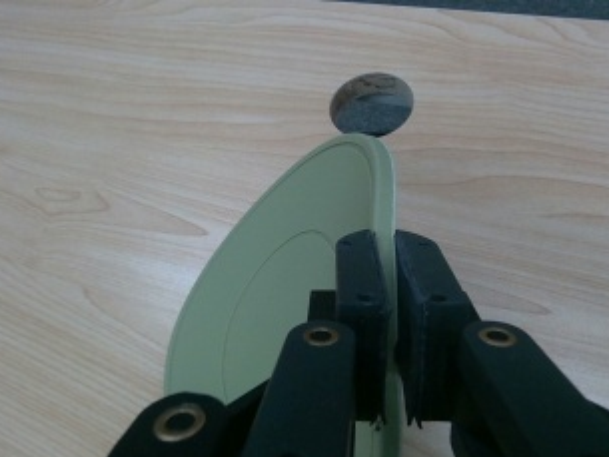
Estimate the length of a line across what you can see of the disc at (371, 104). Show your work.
True size ≈ 5.0 cm
Edges: (330, 104), (412, 104)
Apparent size = 412 - 330 = 82 px
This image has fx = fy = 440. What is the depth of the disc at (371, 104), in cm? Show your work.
Depth = focal length · true size / apparent size = 440 · 5.0 / 82 = 26.8 cm
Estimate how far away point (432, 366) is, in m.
0.08
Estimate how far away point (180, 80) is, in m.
0.29
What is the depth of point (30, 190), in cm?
27.9
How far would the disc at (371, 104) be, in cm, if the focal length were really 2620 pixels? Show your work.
Depth = focal length · true size / apparent size = 2620 · 5.0 / 82 = 159.8 cm
